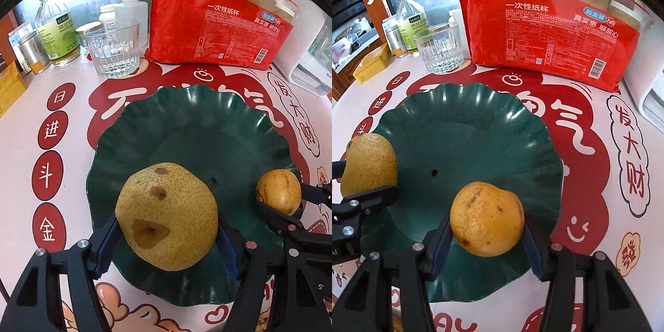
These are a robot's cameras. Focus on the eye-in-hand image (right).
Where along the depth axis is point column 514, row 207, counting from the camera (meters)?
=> 0.097 m.
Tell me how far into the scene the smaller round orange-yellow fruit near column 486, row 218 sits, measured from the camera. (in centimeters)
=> 8.7 cm.
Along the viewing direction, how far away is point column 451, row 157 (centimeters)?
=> 15.6 cm.
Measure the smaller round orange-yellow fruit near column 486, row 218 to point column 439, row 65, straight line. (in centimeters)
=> 27.3 cm.
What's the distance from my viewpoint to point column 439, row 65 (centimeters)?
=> 22.6 cm.
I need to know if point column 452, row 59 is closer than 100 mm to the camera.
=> No.
